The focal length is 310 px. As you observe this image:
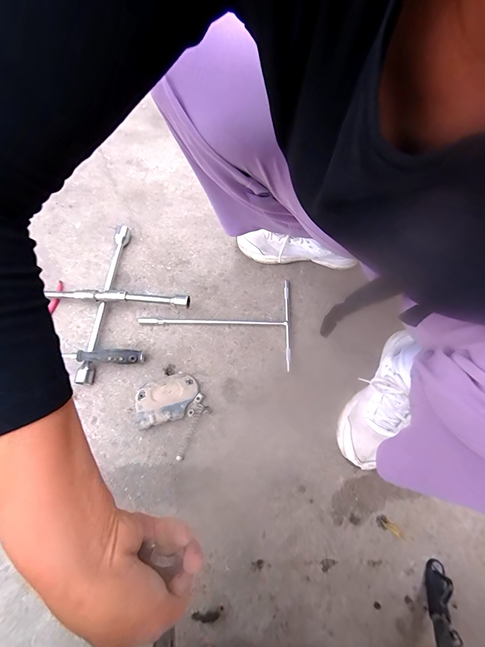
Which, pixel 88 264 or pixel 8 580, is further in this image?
pixel 88 264

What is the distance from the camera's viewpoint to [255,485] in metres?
0.513

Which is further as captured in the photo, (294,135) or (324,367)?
(324,367)

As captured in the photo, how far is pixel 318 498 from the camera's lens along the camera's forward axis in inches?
20.00

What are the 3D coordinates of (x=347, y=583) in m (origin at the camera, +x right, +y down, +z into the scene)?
(0.155, 0.384, 0.466)

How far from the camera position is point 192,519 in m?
0.492

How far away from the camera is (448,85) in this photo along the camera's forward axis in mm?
145

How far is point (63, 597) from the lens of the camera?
172mm

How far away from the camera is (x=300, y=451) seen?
21.17 inches

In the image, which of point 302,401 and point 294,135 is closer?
point 294,135

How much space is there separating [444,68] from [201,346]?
20.31 inches

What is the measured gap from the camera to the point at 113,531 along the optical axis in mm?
202

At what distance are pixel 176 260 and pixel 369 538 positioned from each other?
606mm

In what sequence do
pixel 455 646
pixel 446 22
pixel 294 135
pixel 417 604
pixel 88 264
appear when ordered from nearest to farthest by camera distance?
1. pixel 446 22
2. pixel 294 135
3. pixel 455 646
4. pixel 417 604
5. pixel 88 264

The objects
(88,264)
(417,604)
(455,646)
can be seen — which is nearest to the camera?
(455,646)

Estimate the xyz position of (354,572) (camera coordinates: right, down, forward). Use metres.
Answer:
(0.168, 0.372, 0.471)

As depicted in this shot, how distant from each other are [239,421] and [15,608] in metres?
0.410

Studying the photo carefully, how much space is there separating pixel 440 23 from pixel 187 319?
0.537m

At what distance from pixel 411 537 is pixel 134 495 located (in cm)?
43.9

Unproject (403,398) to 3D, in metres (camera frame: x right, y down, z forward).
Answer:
(0.246, 0.114, 0.480)

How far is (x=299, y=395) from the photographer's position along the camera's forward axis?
57.1 cm

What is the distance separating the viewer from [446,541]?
0.488 meters

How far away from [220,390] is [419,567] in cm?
40.3
